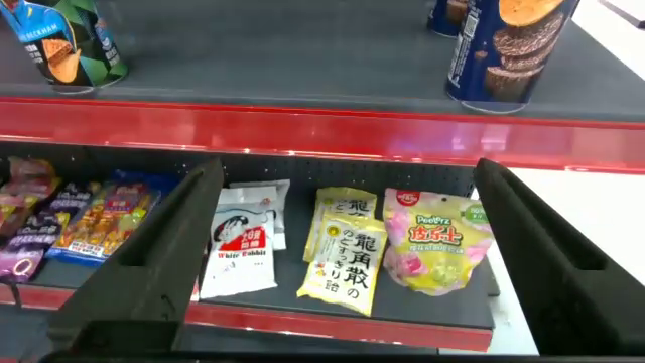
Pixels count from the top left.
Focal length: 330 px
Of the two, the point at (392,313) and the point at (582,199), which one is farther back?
the point at (582,199)
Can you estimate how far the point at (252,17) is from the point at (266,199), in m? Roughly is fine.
around 0.36 m
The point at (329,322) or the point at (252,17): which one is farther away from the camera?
the point at (329,322)
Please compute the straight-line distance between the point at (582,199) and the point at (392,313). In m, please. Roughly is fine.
around 1.30 m
